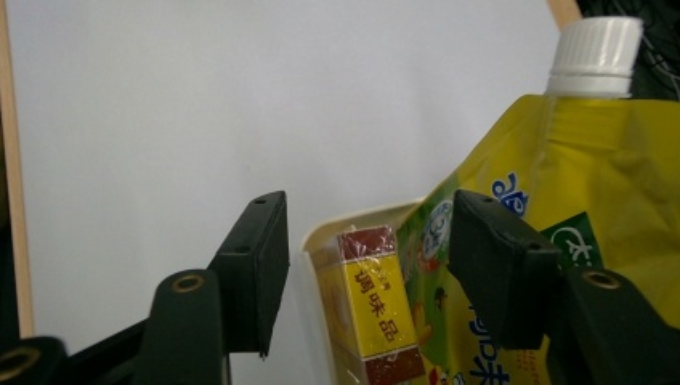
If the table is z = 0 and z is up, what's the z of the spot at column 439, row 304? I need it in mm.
104 mm
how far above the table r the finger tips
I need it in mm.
154 mm
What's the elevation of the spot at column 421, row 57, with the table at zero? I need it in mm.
0 mm
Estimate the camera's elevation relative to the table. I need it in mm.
258 mm
